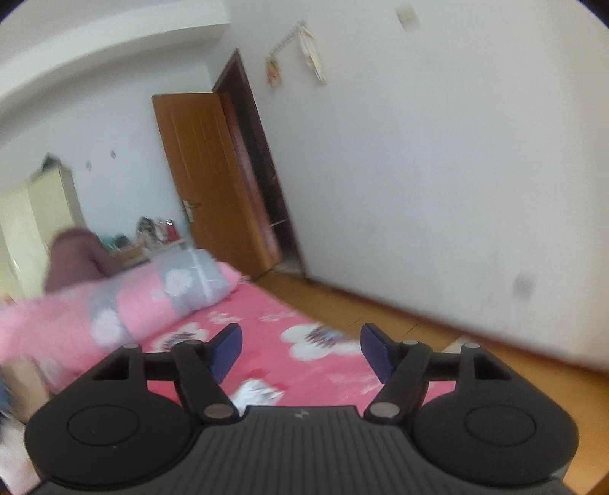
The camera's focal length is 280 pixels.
Of pixel (175, 102) and pixel (461, 42), the lower depth value goes to pixel (461, 42).
Seen from the camera, of pixel (415, 251) and pixel (101, 112) the further one is pixel (101, 112).
Pixel (451, 455) lies at roughly 0.04 meters from the camera.
